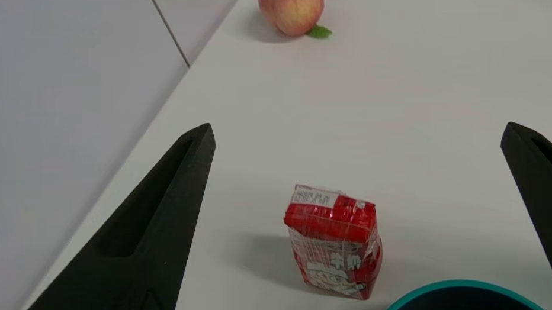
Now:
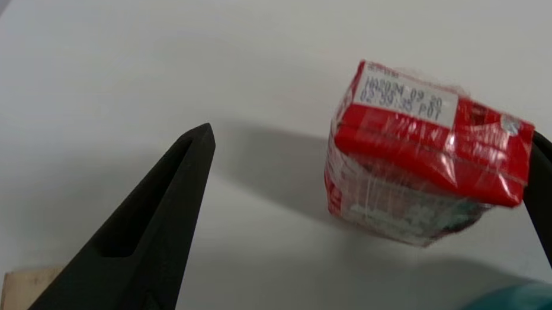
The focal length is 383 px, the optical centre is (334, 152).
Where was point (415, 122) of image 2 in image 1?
[316, 207]
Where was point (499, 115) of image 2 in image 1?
[355, 200]
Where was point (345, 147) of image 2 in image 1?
[288, 223]
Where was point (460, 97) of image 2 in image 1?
[339, 195]
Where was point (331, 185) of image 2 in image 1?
[295, 255]
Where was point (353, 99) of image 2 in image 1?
[292, 201]
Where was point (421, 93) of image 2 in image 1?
[320, 195]
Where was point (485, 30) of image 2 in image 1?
[398, 161]
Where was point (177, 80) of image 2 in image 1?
[210, 213]
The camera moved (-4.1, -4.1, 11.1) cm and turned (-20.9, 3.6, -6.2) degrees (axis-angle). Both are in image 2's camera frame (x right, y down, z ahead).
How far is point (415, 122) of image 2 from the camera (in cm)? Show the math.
Same point in image 1: (316, 207)
Lens distortion: small
Without the rotation = (316, 207) rotated by (20.9, -3.6, 6.2) degrees = (293, 62)
Parallax in x = 293 - 415 = -122 px
Pixels from centre = 293 - 334 = -41 px
Depth = (focal length * move right - pixels from centre * move ahead) / parallax = (383 * (-4.1) - (-41) * 11.1) / (-122) = (-1570.3 - (-455.1)) / (-122) = -1115.2 / (-122) = 9.1 cm
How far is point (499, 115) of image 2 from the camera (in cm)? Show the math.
Same point in image 1: (355, 200)
Lens distortion: small
Without the rotation = (355, 200) rotated by (20.9, -3.6, 6.2) degrees = (333, 59)
Parallax in x = 333 - 499 = -166 px
Pixels from centre = 333 - 334 = -1 px
Depth = (focal length * move right - pixels from centre * move ahead) / parallax = (383 * (-4.1) - (-1) * 11.1) / (-166) = (-1570.3 - (-11.1)) / (-166) = -1559.2 / (-166) = 9.4 cm
